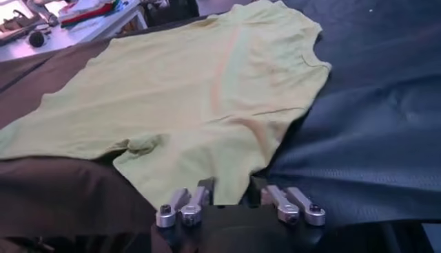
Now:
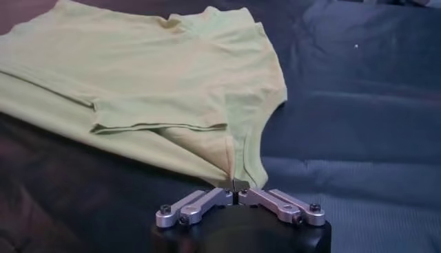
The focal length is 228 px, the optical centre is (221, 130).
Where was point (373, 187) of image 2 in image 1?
out of view
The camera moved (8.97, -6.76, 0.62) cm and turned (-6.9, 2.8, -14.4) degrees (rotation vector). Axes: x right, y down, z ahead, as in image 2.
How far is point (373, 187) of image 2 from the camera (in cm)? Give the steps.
In image 1: out of view, so can't triangulate
Estimated depth ≈ 23.9 cm
